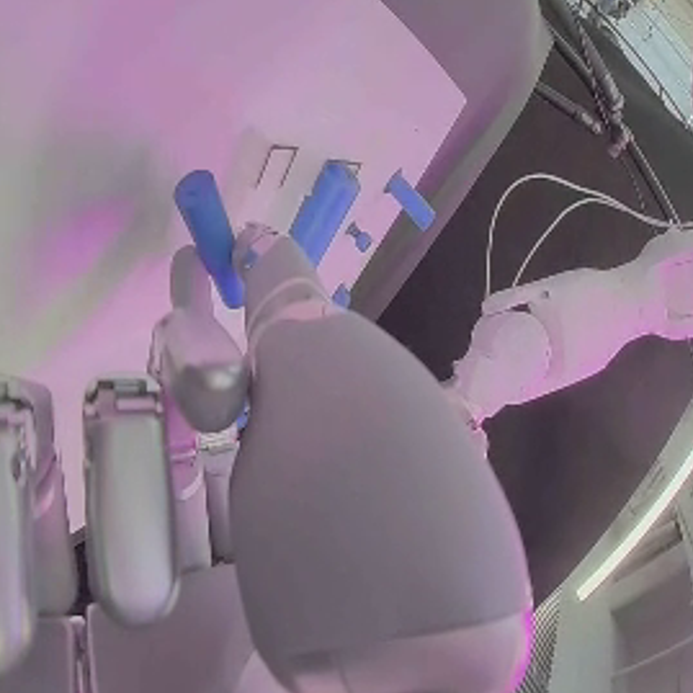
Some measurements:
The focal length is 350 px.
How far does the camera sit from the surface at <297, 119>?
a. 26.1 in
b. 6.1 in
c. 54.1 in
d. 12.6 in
b. 6.1 in
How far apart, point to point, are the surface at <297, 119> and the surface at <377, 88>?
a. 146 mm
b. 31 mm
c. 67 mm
c. 67 mm
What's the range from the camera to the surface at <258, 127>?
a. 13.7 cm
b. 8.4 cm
a. 13.7 cm
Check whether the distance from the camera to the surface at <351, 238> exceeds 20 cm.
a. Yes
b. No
a. Yes
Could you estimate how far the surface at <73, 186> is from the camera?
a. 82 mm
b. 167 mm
a. 82 mm
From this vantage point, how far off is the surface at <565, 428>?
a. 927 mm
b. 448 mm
a. 927 mm
